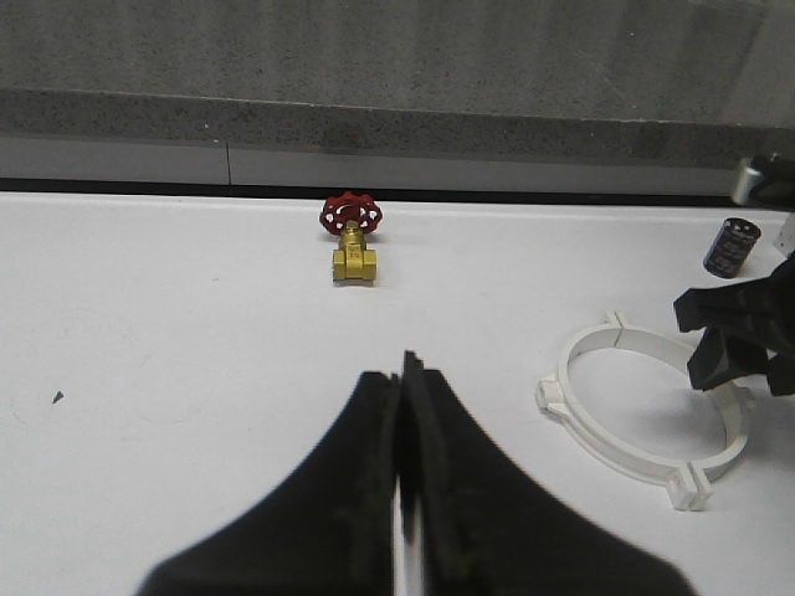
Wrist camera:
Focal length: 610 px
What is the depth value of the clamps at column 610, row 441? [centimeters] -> 37.4 centimeters
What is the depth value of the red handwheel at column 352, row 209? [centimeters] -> 50.6 centimeters
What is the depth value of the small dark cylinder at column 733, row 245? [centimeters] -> 52.5 centimeters
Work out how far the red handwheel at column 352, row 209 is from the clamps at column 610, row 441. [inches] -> 10.4 inches
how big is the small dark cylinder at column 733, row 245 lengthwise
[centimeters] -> 5.4 centimeters
